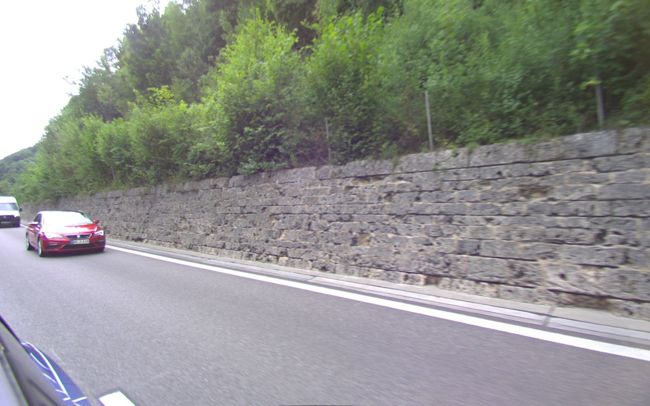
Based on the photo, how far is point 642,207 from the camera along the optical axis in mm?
4190

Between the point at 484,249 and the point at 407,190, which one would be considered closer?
the point at 484,249

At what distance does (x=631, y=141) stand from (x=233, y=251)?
8421mm

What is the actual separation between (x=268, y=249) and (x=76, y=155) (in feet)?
63.9

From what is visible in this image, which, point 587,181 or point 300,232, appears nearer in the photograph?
point 587,181

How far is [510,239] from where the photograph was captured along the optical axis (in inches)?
199

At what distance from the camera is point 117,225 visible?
1594 cm

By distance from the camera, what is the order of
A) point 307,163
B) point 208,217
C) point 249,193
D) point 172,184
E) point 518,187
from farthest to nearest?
point 172,184 > point 208,217 > point 249,193 > point 307,163 > point 518,187

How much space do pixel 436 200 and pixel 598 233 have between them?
223cm

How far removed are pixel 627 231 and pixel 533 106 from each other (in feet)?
7.47

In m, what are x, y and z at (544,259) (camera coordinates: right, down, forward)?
(3.13, 0.78, 4.69)

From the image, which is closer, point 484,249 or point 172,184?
point 484,249

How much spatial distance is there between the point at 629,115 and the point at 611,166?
0.93m

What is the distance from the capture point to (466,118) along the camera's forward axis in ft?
20.6

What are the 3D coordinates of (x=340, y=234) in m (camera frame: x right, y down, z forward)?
(0.43, 0.66, 7.03)

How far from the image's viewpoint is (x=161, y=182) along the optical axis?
15.2 meters

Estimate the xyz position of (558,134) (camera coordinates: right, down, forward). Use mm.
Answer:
(3609, -987, 5102)

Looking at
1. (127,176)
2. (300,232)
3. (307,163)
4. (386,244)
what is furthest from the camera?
(127,176)

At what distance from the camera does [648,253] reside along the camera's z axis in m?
4.07

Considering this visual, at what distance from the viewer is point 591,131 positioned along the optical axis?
186 inches

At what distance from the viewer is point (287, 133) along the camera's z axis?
888 cm

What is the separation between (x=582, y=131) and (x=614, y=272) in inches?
77.0

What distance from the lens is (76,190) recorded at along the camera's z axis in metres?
23.3
